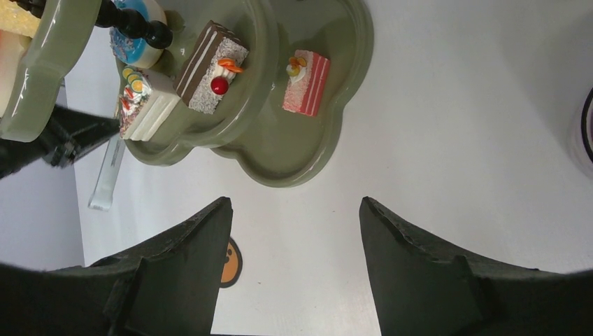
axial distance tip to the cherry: 4.2 inches.
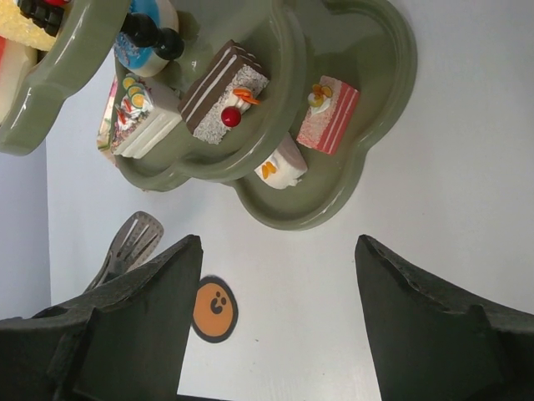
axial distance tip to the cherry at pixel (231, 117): 4.4 inches.
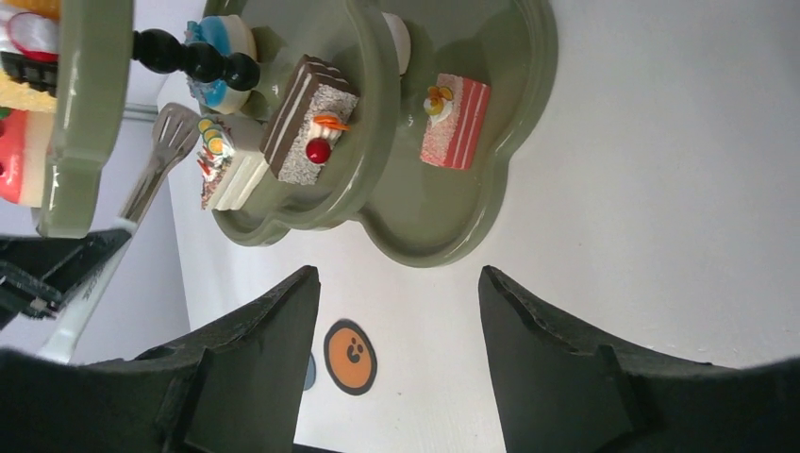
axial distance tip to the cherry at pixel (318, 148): 3.3 inches.
